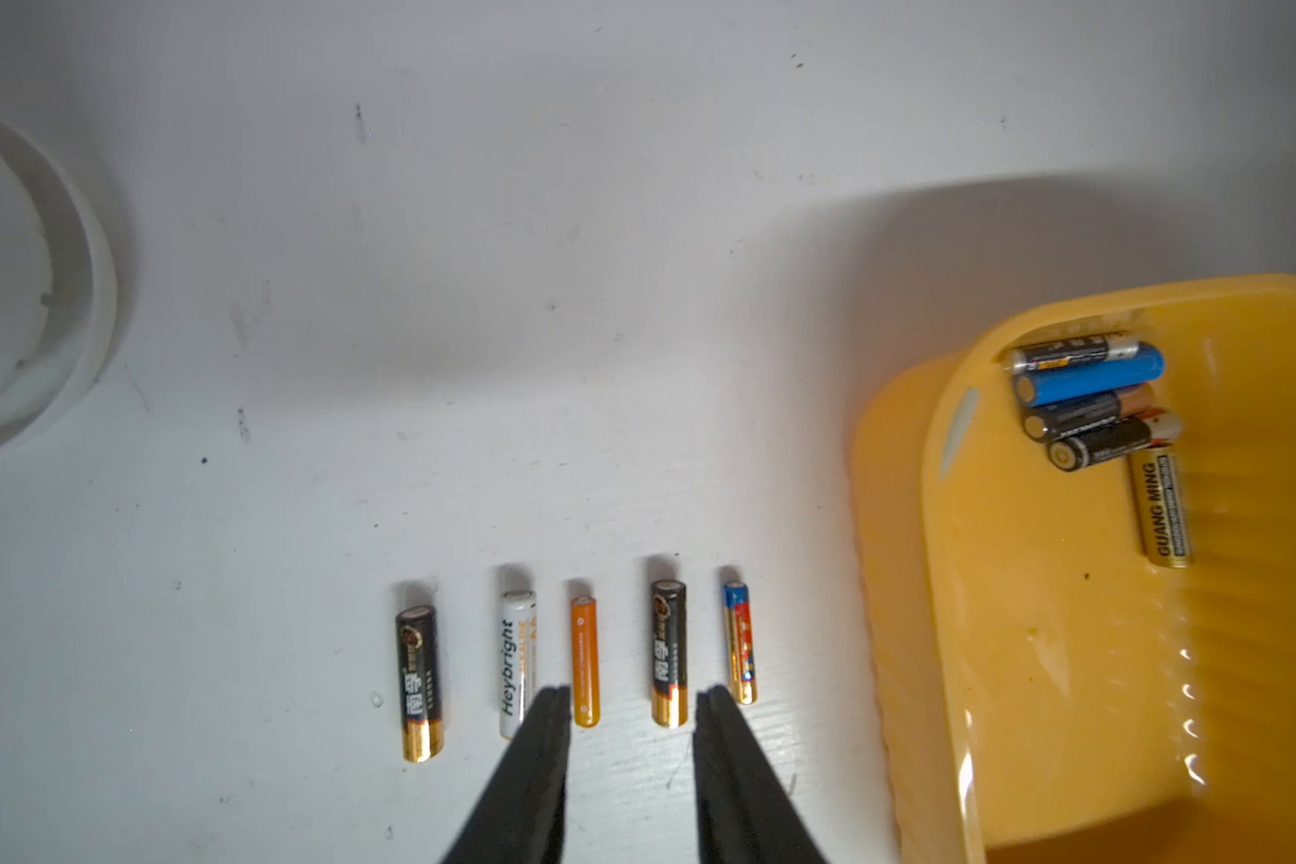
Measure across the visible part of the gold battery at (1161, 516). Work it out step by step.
True size ≈ 4.7 cm
Opposite edges: (1150, 448), (1170, 567)
Apparent size = sqrt((1170 - 1150)^2 + (567 - 448)^2) = 121 px
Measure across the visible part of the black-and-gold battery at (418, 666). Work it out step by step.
True size ≈ 5.3 cm
Opposite edges: (415, 607), (424, 760)
Apparent size = sqrt((424 - 415)^2 + (760 - 607)^2) = 153 px
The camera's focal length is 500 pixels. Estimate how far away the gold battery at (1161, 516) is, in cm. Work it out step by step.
Distance = focal length * true size / apparent size = 500 * 4.7 / 121 = 19.4 cm
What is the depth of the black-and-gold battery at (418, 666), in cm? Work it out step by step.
Distance = focal length * true size / apparent size = 500 * 5.3 / 153 = 17.3 cm
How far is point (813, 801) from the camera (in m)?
0.21
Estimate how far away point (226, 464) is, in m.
0.19
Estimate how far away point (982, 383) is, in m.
0.21
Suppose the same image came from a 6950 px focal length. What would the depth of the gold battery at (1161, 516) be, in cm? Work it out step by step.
Distance = focal length * true size / apparent size = 6950 * 4.7 / 121 = 270.0 cm
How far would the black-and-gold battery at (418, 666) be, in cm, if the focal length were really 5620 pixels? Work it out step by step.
Distance = focal length * true size / apparent size = 5620 * 5.3 / 153 = 194.7 cm
